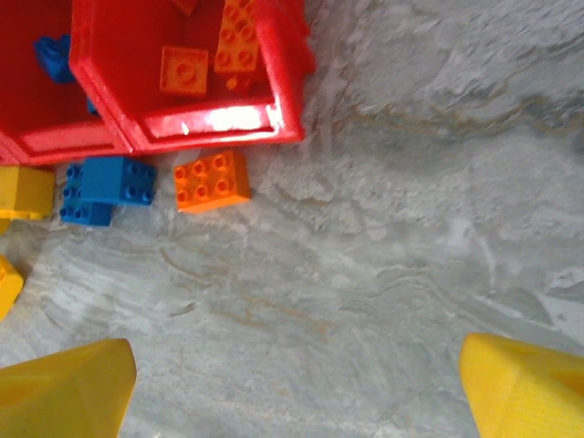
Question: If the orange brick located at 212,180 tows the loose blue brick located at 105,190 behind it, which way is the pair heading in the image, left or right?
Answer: right

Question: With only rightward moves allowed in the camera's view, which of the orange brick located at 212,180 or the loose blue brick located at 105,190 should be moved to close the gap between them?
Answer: the loose blue brick

